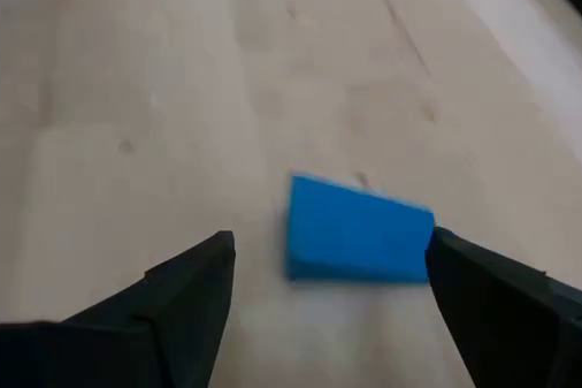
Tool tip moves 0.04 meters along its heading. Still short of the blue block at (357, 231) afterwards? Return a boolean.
false
